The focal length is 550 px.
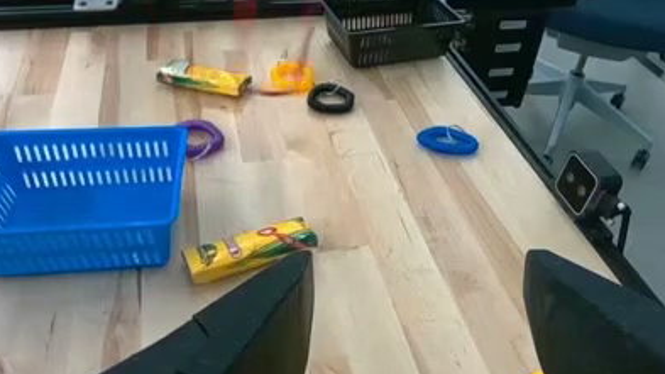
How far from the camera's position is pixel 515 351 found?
375 millimetres

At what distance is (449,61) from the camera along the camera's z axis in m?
0.681

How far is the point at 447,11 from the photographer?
2.269ft

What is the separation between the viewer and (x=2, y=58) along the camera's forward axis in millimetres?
632

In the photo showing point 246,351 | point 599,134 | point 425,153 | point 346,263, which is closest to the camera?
point 246,351

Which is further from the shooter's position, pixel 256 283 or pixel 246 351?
pixel 256 283

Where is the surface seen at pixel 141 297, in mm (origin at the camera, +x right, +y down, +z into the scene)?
(-135, 78, 401)

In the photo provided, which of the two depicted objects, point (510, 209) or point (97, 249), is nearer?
point (97, 249)

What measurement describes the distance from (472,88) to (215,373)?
614mm

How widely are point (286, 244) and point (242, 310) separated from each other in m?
0.343

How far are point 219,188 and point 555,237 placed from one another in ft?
0.963

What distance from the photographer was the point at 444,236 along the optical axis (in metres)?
0.454

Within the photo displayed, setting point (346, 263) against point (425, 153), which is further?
point (425, 153)

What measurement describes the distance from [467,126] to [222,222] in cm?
27.8

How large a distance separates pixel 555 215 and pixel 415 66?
275 millimetres

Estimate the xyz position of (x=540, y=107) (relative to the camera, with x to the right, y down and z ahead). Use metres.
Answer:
(0.839, -0.320, 2.142)

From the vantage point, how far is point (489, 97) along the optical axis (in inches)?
24.37

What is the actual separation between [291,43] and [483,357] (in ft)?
1.530

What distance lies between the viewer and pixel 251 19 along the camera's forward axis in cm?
73.6

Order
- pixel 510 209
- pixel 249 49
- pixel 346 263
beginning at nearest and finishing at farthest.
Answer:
pixel 346 263
pixel 510 209
pixel 249 49

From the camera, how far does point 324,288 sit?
412 mm

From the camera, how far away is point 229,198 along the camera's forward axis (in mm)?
480

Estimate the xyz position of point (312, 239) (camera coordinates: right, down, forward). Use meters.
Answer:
(-0.015, 0.040, 0.425)
